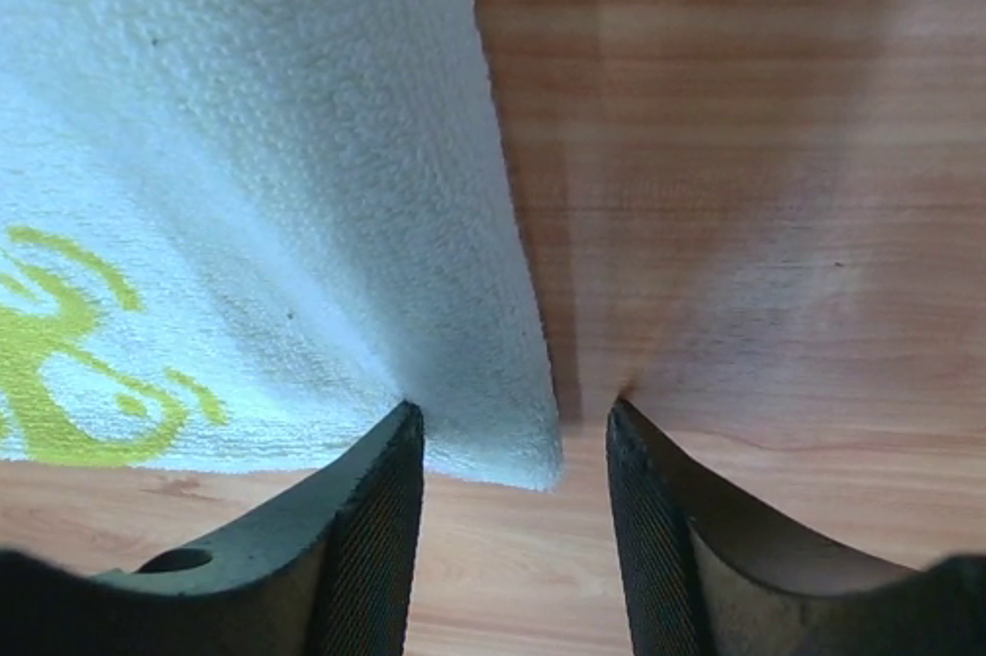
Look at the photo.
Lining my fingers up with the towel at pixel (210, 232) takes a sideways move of 0.046 m left.
